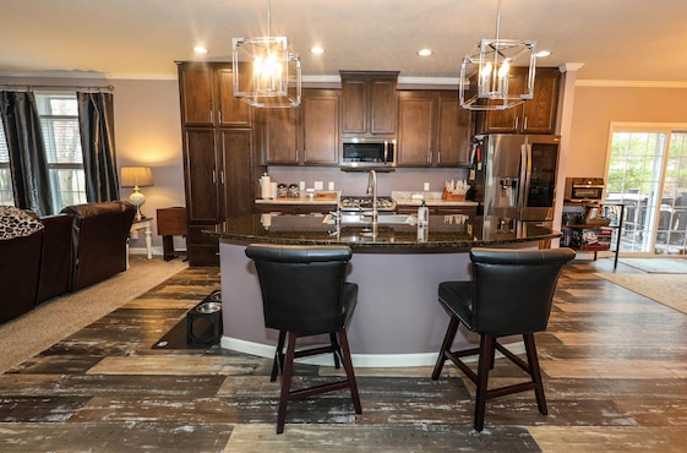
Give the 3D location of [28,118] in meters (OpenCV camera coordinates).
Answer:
(-4.35, -1.51, 4.92)

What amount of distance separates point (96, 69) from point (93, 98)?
0.39 m

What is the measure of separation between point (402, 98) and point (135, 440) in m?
4.53

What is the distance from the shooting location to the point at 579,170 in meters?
5.07

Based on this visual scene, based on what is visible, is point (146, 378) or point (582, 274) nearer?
point (146, 378)

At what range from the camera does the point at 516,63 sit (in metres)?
4.18

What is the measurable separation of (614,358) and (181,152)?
210 inches

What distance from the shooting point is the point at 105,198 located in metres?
5.09

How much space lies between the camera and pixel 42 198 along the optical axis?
16.7 feet

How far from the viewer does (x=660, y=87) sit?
4.88 metres

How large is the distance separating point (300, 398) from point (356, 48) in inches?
136

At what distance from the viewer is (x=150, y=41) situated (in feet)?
12.0

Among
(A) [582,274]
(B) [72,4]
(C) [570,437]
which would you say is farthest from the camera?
(A) [582,274]

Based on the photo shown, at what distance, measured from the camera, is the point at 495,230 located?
2304 mm

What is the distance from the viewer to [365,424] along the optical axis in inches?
72.2

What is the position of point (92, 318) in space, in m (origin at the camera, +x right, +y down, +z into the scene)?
(-2.16, 0.80, 3.09)

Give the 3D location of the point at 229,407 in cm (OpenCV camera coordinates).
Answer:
(-63, 100, 198)

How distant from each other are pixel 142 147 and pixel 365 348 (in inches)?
182

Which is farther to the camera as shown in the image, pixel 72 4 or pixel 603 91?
pixel 603 91

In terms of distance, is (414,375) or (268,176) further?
(268,176)

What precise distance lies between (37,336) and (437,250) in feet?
10.1

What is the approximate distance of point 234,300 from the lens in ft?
8.19

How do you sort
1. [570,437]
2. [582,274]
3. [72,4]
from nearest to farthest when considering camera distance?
[570,437] → [72,4] → [582,274]
